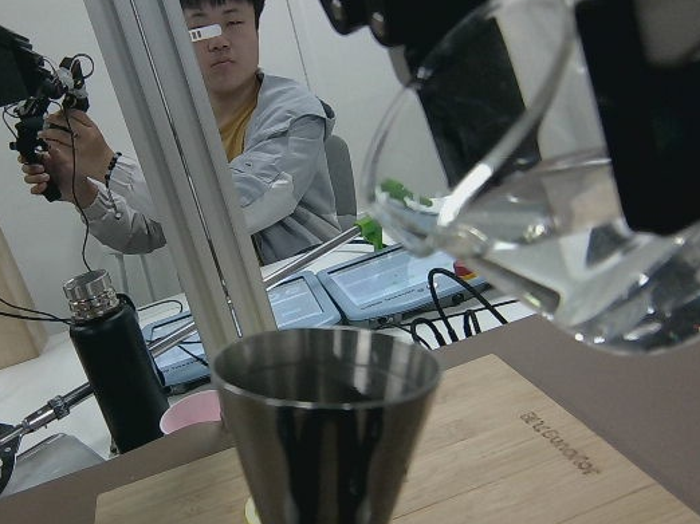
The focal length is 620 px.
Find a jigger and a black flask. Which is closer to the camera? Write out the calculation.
Jigger: at (357, 383), depth ≈ 14.4 cm
Black flask: at (106, 337), depth ≈ 64.3 cm
Compare the depths: 14.4 < 64.3
Answer: jigger
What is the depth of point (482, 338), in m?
0.56
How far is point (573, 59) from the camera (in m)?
0.11
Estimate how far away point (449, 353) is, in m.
0.55
